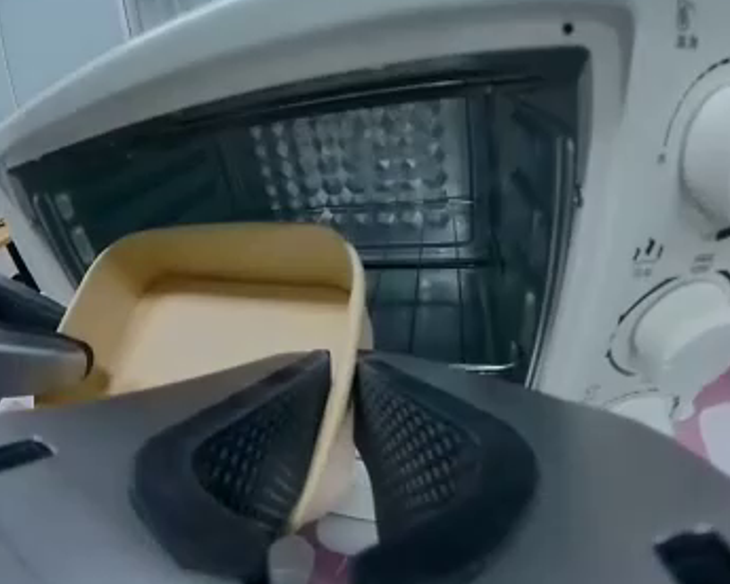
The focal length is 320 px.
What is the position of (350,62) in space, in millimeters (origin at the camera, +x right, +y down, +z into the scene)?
(-3, -57, 66)

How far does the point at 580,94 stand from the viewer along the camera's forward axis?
67 millimetres

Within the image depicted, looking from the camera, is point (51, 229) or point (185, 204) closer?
point (51, 229)

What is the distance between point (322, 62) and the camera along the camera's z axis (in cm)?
6.6

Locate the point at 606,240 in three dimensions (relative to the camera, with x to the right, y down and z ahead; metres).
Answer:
(0.074, -0.012, 0.085)

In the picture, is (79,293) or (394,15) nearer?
(394,15)

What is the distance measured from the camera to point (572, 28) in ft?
0.17

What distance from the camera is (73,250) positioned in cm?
19.8

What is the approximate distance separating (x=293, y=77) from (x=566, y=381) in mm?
152

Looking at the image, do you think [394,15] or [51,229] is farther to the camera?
[51,229]

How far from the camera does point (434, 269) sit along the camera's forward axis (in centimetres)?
36.2

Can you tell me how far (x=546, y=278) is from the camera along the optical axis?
0.12 meters

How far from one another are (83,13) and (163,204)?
1.39 m

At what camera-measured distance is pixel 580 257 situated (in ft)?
0.31

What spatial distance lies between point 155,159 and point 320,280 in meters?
0.24

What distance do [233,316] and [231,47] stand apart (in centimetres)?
13.0

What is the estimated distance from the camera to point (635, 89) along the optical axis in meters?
0.06
